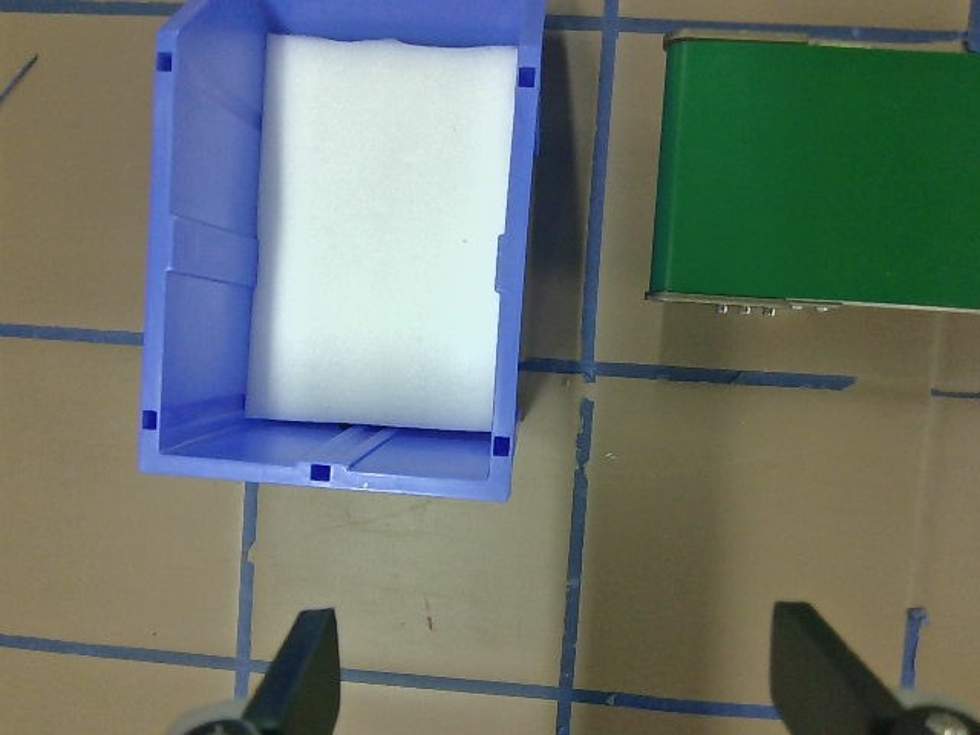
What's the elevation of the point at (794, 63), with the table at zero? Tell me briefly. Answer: The point at (794, 63) is 70 millimetres above the table.
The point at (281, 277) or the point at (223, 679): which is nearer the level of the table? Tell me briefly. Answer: Of the point at (281, 277) and the point at (223, 679), the point at (223, 679) is lower.
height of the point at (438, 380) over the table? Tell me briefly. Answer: Measured up from the table, the point at (438, 380) is at 34 millimetres.
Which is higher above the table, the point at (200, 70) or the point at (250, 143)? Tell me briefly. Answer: Of the point at (200, 70) and the point at (250, 143), the point at (200, 70) is higher.
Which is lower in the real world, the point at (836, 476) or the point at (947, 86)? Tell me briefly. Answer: Of the point at (836, 476) and the point at (947, 86), the point at (836, 476) is lower.
